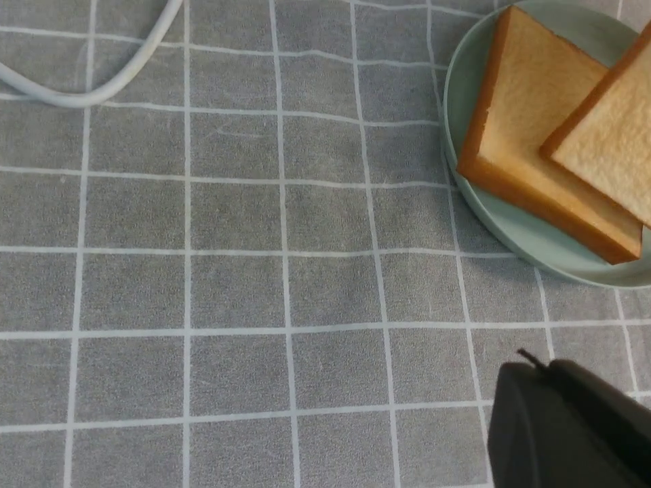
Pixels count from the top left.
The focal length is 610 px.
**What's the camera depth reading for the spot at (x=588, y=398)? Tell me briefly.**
10.1 cm or so.

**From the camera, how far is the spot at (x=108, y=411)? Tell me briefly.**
It's about 25.2 cm away.

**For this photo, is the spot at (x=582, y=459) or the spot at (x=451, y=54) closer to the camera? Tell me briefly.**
The closer one is the spot at (x=582, y=459).

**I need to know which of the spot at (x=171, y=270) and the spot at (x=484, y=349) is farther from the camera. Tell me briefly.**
The spot at (x=484, y=349), it's more distant.

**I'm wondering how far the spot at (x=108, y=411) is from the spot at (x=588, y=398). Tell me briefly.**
My estimate is 20.6 cm.

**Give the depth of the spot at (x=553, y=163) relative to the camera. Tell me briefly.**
It's 32.1 cm away.

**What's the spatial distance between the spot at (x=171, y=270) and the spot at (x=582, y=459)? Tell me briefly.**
Straight line: 22.1 cm.

